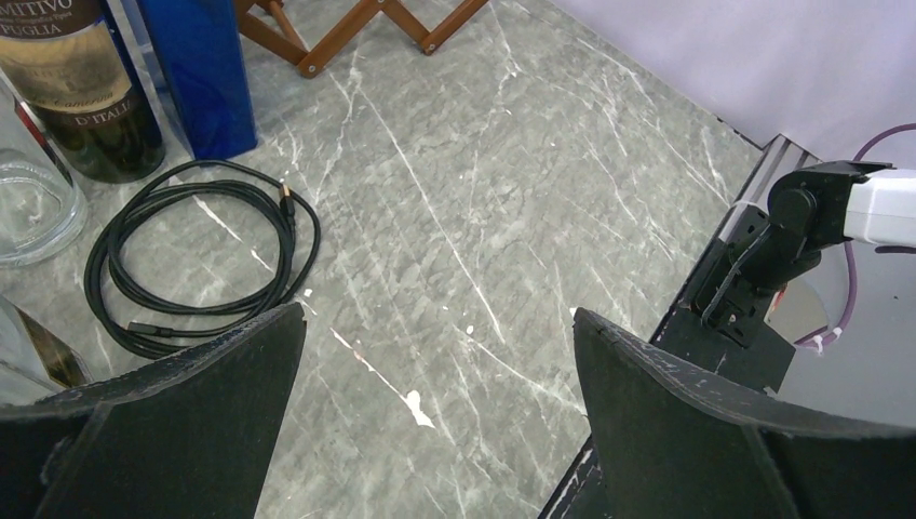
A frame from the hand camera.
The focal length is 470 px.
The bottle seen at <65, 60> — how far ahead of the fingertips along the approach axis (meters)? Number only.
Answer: 0.20
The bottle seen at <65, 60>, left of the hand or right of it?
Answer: left
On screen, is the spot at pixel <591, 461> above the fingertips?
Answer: no
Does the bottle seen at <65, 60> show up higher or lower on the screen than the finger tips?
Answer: higher
